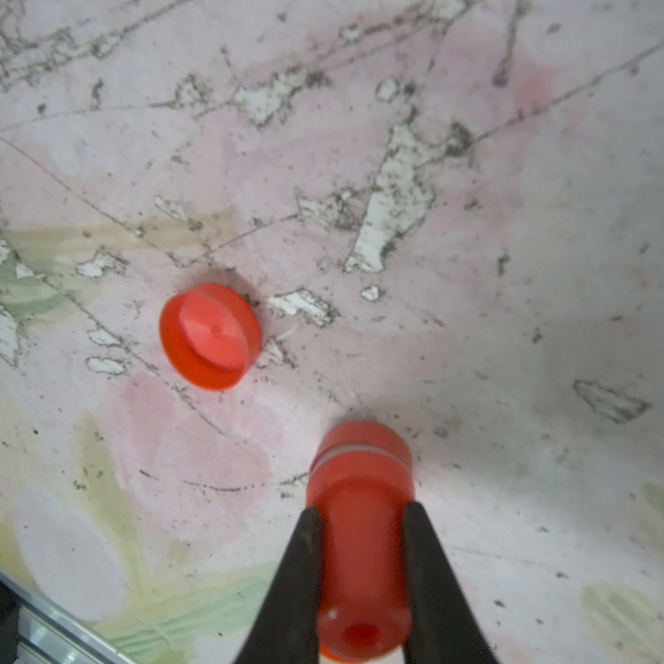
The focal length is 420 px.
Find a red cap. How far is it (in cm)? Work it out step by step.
Position in the image: (208, 319)
Opposite edges: (188, 290), (235, 384)
Apparent size = √((235 - 188)² + (384 - 290)²) = 105 px
Actual size ≈ 2.6 cm
Distance = focal length · actual size / apparent size = 420 · 2.6 / 105 = 10.4 cm
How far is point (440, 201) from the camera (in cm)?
8.8
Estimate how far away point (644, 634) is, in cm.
10.6
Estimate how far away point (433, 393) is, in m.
0.102
